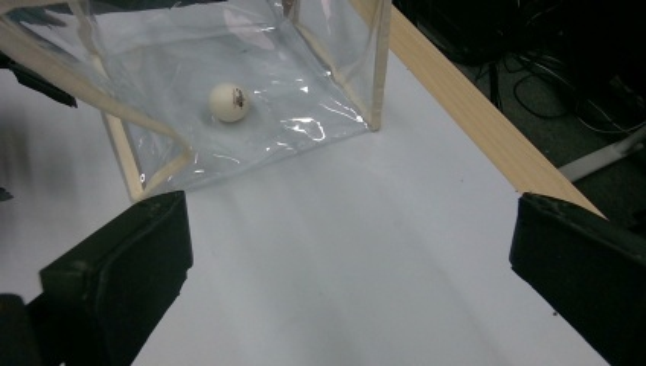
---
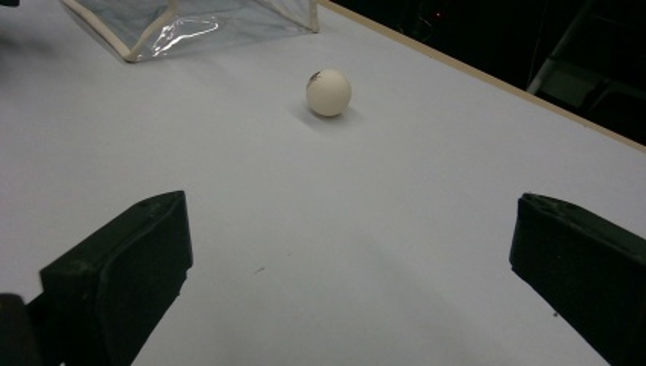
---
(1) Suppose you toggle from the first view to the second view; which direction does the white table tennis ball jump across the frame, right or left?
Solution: right
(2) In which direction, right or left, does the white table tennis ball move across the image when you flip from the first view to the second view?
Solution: right
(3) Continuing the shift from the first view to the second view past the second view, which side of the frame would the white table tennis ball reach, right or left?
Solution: right
